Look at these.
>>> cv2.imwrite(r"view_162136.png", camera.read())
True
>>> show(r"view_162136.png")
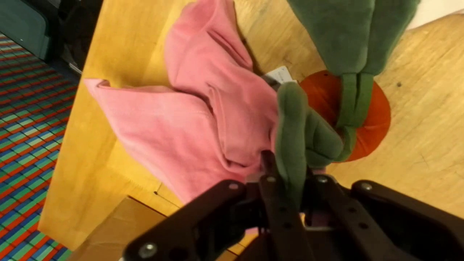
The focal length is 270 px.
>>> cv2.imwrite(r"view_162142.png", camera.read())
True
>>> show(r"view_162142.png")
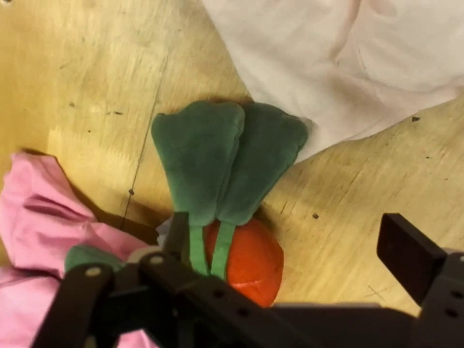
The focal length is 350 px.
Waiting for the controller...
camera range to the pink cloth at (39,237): 0.26 m
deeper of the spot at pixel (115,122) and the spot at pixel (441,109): the spot at pixel (115,122)
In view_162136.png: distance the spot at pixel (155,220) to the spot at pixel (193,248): 0.30 m
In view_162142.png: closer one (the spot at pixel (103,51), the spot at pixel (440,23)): the spot at pixel (440,23)
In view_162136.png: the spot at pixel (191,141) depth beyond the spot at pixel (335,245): 0.15 m
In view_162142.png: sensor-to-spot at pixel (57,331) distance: 0.08 m
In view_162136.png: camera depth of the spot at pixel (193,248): 0.09 m
